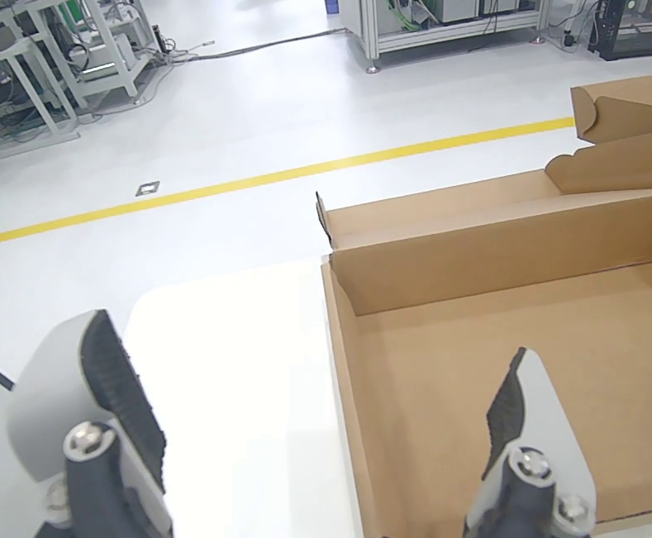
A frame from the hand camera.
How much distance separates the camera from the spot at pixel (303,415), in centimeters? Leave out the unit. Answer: 29.6
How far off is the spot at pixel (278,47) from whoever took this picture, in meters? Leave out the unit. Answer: 3.494
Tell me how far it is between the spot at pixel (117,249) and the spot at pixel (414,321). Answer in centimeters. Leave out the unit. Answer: 172.9
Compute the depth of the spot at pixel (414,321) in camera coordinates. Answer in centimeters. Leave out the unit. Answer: 34.9
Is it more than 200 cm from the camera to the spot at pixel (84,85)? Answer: Yes.
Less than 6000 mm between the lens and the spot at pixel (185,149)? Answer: Yes.
